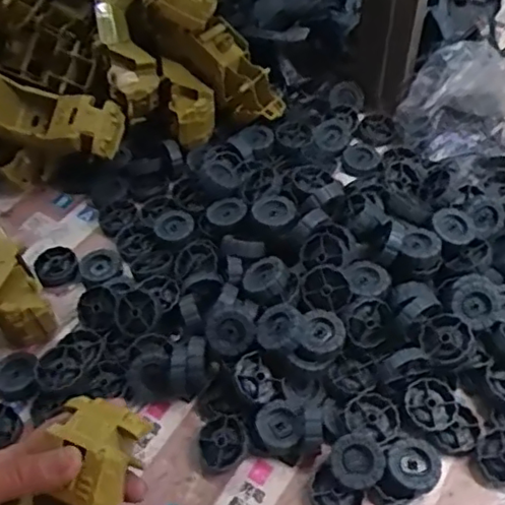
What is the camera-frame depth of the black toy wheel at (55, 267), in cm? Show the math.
Opposite edges: (33, 267), (78, 267)
True size across the line of sight ~ 4.3 cm
Apparent size = 78 - 33 = 45 px
Focal length ~ 640 px
Distance = focal length * true size / apparent size = 640 * 4.3 / 45 = 61.2 cm
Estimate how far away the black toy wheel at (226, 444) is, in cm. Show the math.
Opposite edges: (222, 414), (222, 472)
True size across the line of sight ~ 4.3 cm
Apparent size = 472 - 414 = 58 px
Distance = focal length * true size / apparent size = 640 * 4.3 / 58 = 47.4 cm
